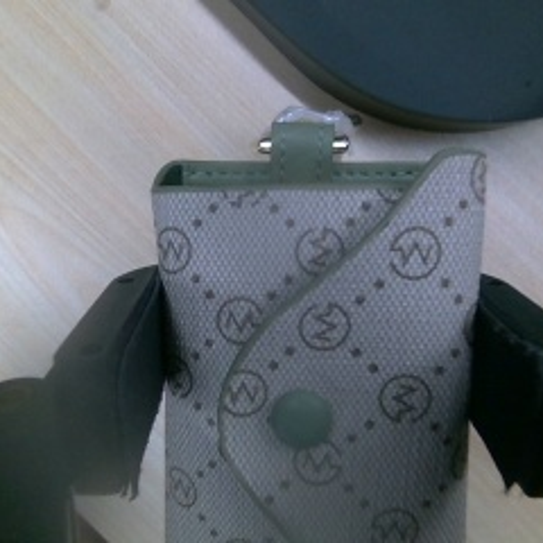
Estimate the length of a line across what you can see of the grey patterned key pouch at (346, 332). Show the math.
Actual span ≈ 4.6 cm
Edge pixels: (173, 332), (469, 332)
Span in the image = 469 - 173 = 296 px
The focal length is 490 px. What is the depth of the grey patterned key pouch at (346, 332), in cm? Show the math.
Depth = focal length × actual span / span in the image = 490 × 4.6 / 296 = 7.6 cm
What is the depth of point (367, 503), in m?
0.076
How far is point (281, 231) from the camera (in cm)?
7.4
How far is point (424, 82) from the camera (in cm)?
15.3
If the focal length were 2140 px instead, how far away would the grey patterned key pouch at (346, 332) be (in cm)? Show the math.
Depth = focal length × actual span / span in the image = 2140 × 4.6 / 296 = 33.3 cm
